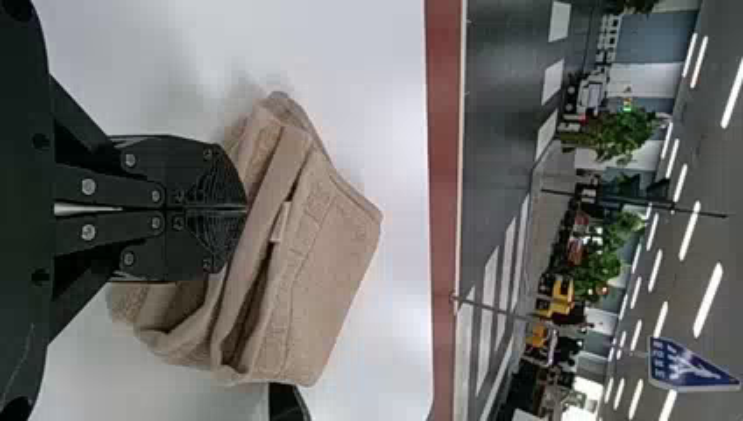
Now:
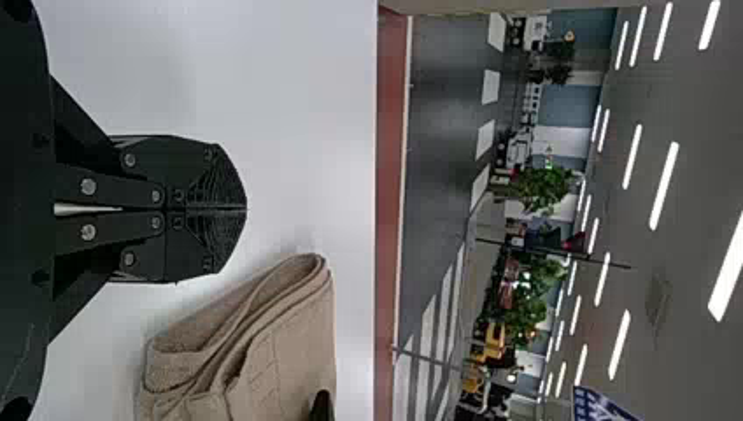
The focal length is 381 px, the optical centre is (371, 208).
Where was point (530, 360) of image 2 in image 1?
[600, 317]
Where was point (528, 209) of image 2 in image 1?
[602, 157]
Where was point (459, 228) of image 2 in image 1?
[523, 179]
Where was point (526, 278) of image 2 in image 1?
[598, 232]
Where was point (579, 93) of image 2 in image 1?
[668, 22]
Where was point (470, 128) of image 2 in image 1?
[534, 72]
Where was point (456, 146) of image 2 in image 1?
[518, 91]
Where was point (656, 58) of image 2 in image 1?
out of view
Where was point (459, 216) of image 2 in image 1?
[523, 167]
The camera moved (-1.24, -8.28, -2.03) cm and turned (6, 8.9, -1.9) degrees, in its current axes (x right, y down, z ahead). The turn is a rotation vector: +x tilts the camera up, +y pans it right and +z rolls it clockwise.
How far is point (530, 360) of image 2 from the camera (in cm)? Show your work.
Same point in image 1: (600, 317)
Lens distortion: small
Corrected for the turn = (600, 317) rotated by (-6, -8.9, 1.9) degrees = (528, 358)
Parallax in x = 528 − 530 = -2 px, too small to triangulate
Estimated depth ≈ 1002.9 cm
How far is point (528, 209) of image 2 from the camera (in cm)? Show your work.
Same point in image 1: (602, 157)
Lens distortion: small
Corrected for the turn = (602, 157) rotated by (-6, -8.9, 1.9) degrees = (527, 206)
Parallax in y = 206 − 209 = -3 px, too small to triangulate
Estimated depth ≈ 860.9 cm
